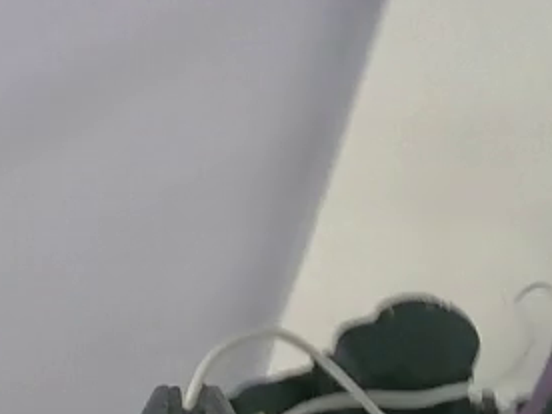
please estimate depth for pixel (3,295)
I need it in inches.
Approximately 31.6 in
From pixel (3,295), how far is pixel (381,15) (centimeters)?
Approximately 54.2 cm
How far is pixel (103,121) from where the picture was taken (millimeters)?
Approximately 852 mm
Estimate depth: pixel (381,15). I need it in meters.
Approximately 0.966 m
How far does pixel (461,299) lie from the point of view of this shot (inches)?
Approximately 28.6 in
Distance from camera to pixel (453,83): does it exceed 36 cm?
Yes
